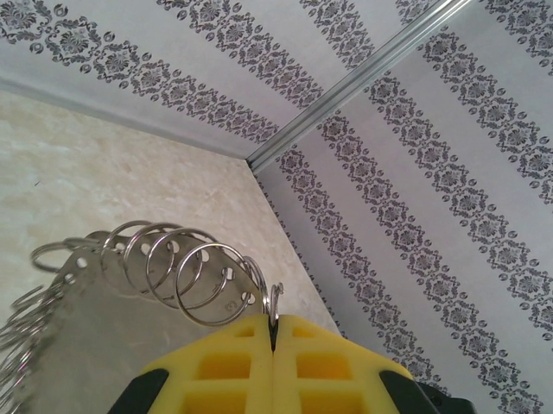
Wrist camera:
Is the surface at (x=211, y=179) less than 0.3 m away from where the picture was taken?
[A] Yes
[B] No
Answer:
B
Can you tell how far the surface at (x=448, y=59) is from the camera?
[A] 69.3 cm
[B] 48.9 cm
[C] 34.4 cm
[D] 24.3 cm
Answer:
A
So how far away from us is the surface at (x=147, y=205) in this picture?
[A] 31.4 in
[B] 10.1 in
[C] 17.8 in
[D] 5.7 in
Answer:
C
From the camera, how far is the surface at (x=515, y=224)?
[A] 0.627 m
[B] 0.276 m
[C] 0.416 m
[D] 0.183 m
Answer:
A
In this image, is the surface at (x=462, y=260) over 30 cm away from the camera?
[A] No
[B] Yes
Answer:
B
